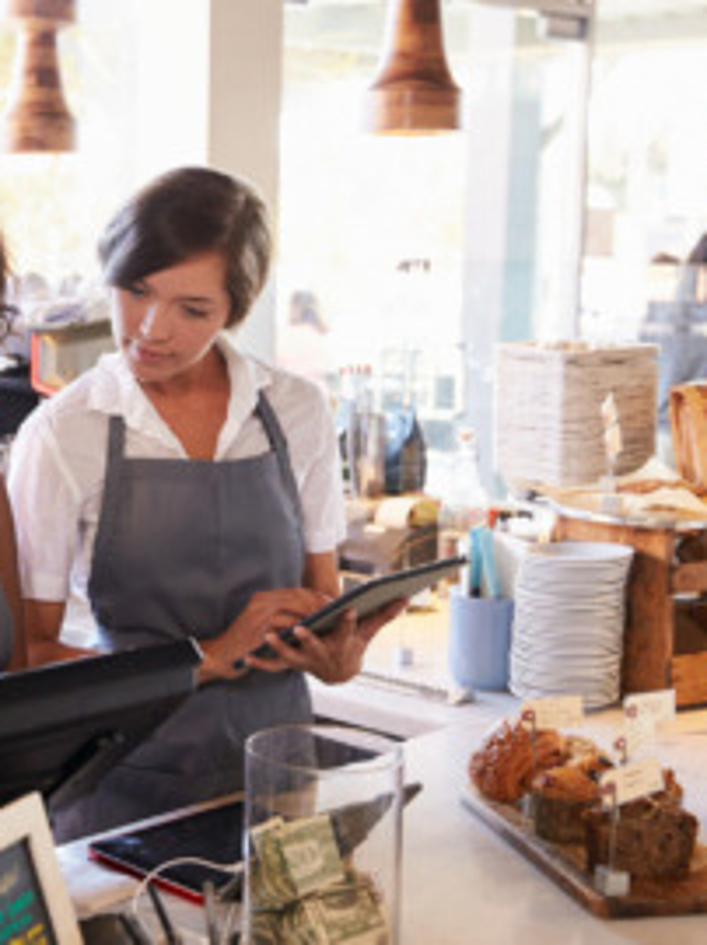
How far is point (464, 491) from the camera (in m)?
3.559
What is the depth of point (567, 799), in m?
1.894
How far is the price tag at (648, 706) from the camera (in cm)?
191.7
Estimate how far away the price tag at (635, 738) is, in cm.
189.7
